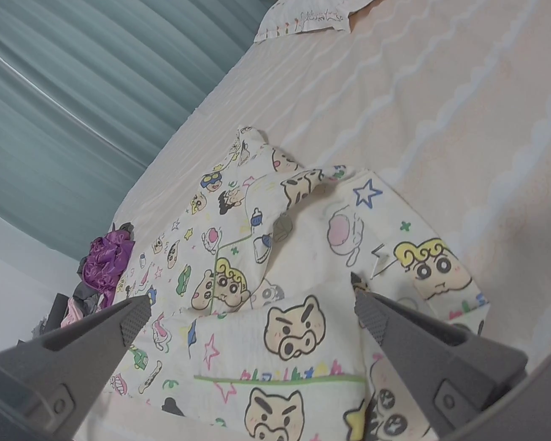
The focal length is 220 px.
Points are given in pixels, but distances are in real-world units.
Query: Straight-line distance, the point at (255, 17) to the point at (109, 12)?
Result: The 3D distance between the point at (255, 17) and the point at (109, 12) comes to 98.3 centimeters.
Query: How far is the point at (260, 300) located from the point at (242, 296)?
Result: Measured in 3D, the distance from the point at (260, 300) to the point at (242, 296) is 1.9 centimeters.
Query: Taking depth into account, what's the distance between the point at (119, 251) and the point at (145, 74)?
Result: As the crow flies, the point at (119, 251) to the point at (145, 74) is 124.3 centimeters.
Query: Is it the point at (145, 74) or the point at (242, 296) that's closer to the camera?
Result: Of the point at (242, 296) and the point at (145, 74), the one nearer the lens is the point at (242, 296).
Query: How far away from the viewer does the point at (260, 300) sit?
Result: The point at (260, 300) appears at a camera distance of 20.1 centimeters.
